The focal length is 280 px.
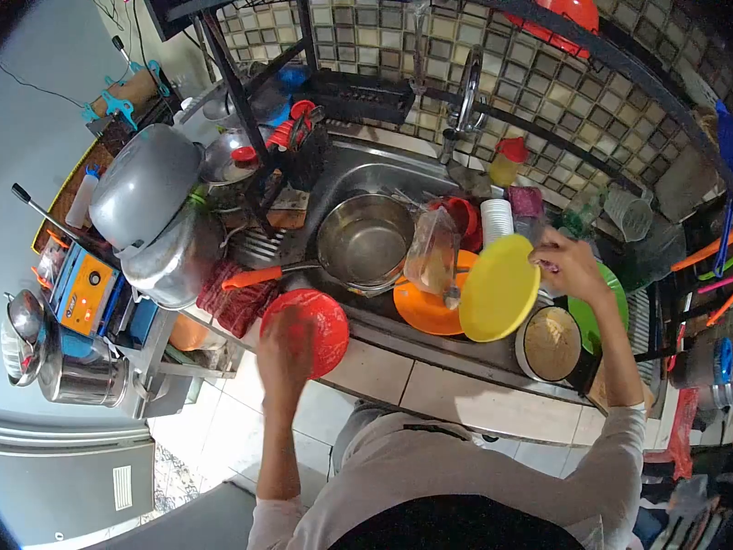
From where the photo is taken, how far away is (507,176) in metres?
0.58

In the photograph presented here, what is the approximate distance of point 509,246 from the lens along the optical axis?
46.2 cm

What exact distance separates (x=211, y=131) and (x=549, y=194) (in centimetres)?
86.7

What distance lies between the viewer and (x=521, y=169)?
59.8 cm

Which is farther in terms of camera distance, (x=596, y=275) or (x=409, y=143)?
(x=409, y=143)

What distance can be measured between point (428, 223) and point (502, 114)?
1.014 ft

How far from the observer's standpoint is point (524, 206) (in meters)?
0.58

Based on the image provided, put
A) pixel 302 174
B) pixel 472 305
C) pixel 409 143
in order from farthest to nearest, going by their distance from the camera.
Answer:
pixel 409 143 > pixel 302 174 > pixel 472 305

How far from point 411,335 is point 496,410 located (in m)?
0.22

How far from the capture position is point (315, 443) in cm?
118.2

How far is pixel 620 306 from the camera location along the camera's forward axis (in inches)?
18.41

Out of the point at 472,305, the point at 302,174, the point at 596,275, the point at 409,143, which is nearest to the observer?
the point at 596,275

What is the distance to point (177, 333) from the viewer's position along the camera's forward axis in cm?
101.1

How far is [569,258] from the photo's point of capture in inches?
11.63

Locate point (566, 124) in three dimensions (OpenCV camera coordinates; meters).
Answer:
(0.422, -0.323, 0.420)

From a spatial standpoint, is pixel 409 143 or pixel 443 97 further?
pixel 409 143

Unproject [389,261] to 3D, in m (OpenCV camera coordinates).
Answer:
(0.053, -0.031, 0.661)

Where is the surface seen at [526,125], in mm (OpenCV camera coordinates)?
(352, -332, 486)

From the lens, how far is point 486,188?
607 millimetres

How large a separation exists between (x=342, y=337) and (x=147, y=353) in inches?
28.99

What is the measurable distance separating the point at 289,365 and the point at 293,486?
0.20 m

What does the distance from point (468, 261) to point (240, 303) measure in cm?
47.6
